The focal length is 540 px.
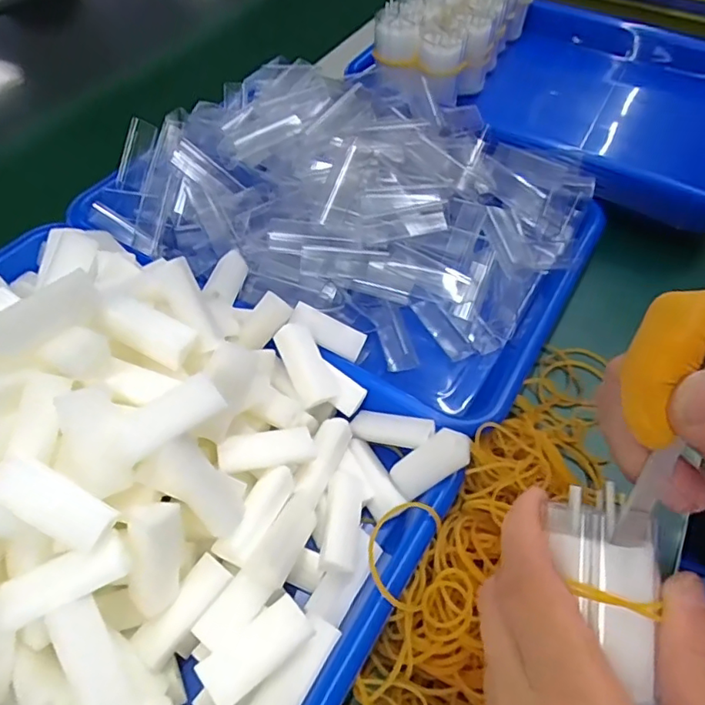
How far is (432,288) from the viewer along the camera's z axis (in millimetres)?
354

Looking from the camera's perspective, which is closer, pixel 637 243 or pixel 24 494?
pixel 24 494

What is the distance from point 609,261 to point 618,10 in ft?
1.39

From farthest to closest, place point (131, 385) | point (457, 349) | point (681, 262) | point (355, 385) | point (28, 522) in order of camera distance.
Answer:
point (681, 262), point (457, 349), point (355, 385), point (131, 385), point (28, 522)

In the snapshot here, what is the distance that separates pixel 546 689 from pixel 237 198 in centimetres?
34.5

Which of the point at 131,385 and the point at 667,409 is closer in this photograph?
the point at 667,409

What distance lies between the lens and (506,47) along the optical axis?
1.893ft

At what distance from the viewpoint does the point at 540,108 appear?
0.51 m

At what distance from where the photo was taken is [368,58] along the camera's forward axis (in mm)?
468

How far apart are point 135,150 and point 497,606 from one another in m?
0.40

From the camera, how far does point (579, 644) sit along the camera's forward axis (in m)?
0.15

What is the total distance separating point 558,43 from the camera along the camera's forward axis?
1.931 feet

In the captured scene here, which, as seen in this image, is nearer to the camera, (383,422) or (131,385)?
(131,385)

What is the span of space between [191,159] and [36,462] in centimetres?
25.0

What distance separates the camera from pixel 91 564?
8.12 inches

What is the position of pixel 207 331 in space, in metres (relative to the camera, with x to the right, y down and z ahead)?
(-0.068, -0.010, 0.255)

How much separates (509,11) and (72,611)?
1.926ft

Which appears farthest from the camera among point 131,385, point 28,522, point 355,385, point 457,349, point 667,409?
point 457,349

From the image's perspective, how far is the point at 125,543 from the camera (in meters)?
0.21

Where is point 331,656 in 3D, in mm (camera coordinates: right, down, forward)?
(-9, 132, 235)

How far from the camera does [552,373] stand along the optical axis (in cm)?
35.8

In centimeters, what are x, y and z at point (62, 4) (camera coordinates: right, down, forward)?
(-94.7, -113.8, 177.3)

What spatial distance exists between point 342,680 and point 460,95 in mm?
472
